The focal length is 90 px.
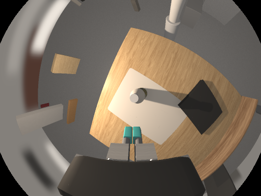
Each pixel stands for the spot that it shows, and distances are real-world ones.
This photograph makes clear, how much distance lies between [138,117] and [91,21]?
2.159m

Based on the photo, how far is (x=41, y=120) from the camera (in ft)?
4.030

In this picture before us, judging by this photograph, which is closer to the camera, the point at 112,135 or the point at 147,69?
the point at 147,69

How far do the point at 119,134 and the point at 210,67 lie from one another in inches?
27.56

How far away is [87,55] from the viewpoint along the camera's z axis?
1417 mm

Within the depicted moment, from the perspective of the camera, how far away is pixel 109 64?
1317 millimetres

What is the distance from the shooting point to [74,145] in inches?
79.48

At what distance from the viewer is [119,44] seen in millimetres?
1222

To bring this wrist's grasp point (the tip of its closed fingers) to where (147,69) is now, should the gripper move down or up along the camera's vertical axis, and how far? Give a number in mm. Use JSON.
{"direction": "up", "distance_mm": 196}

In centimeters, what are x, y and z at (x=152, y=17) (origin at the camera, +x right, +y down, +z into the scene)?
(35.8, -132.7, 99.0)

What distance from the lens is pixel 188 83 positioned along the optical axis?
38.2 cm

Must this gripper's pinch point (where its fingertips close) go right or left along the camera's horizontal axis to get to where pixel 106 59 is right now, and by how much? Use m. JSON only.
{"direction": "left", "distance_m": 0.394}

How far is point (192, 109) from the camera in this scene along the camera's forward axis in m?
0.363

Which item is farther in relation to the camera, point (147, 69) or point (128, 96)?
point (128, 96)

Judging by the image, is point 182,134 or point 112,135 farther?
point 112,135

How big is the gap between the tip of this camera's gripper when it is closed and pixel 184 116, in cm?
41.4

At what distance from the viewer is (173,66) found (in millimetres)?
393

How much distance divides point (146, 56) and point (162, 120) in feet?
1.164

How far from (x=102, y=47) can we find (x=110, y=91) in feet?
3.981

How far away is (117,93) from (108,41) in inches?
49.52

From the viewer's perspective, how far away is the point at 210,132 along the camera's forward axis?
0.365 m

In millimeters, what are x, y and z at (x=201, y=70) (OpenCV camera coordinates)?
(381, -146, 347)

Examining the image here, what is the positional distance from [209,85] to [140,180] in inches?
21.35

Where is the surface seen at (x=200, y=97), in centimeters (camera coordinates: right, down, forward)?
(35.0, -0.4, 34.2)

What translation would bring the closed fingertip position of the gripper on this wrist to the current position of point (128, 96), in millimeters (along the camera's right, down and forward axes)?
(-13, -57, 358)
